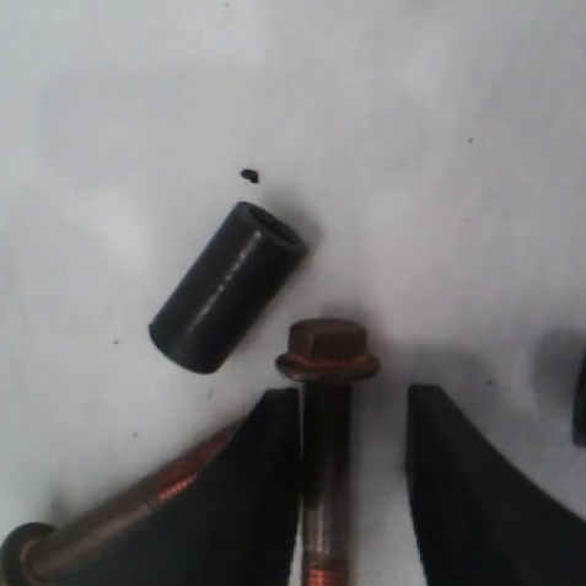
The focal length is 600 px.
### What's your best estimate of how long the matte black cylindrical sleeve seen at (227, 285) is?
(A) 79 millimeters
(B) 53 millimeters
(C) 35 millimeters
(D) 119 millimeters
C

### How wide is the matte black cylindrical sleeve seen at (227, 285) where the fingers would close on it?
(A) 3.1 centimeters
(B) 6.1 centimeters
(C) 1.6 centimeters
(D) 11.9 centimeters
C

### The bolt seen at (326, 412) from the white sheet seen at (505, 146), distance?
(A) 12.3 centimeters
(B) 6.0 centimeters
B

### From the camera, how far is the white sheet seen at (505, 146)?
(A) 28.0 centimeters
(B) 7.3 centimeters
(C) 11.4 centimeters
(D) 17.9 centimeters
C

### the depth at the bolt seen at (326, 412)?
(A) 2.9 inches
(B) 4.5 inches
B

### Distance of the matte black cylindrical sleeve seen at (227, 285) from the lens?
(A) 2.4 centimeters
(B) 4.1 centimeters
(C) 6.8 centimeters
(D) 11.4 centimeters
D

